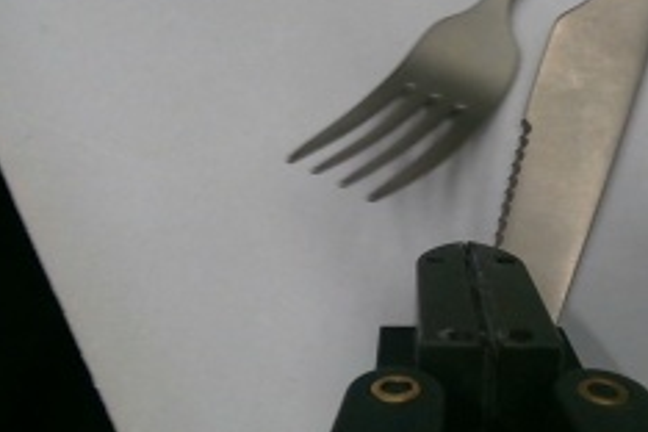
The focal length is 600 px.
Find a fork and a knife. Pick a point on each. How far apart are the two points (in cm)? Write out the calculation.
Fork: at (436, 101), depth ≈ 12.5 cm
Knife: at (594, 62), depth ≈ 12.5 cm
Offset across the image ≈ 3.4 cm
Depth offset = 12.5 − 12.5 = 0.0 cm
Distance = √(offset across the image² + depth offset²) = √(3.4² + 0.0²) = 3.4 cm
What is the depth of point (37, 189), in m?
0.131
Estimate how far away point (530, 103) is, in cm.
12.3
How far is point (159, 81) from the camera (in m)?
0.137
